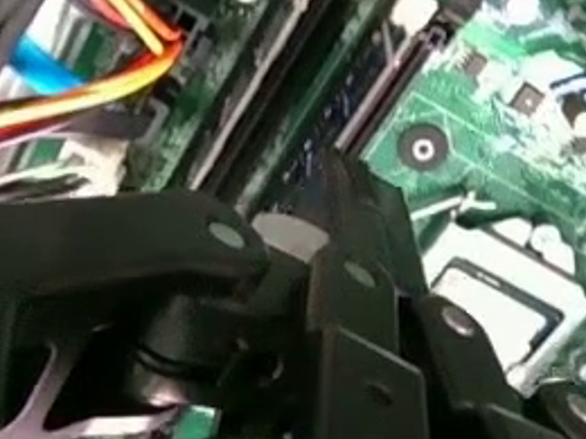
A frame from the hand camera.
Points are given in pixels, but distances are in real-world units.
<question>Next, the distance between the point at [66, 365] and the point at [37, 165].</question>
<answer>Roughly 92mm</answer>
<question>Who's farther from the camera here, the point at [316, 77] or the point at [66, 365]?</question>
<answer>The point at [316, 77]</answer>
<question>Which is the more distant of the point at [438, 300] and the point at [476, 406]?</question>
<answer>The point at [438, 300]</answer>
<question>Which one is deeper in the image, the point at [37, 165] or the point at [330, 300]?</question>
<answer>The point at [37, 165]</answer>
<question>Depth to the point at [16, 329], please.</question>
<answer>Roughly 90mm</answer>
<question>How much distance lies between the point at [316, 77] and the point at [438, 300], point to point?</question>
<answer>Roughly 77mm</answer>
